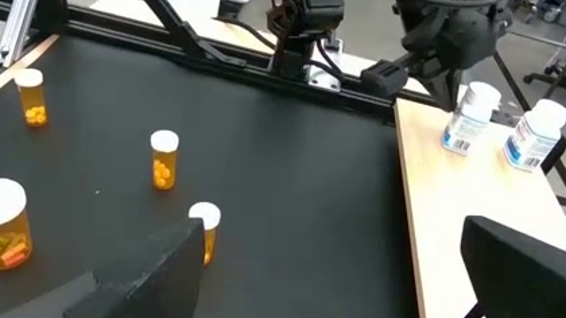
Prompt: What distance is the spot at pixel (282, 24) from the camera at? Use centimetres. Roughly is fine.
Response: 62 centimeters.

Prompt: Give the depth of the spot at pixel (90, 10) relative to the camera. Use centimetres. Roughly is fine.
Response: 68 centimeters.

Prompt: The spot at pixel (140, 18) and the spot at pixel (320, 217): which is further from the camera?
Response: The spot at pixel (140, 18).

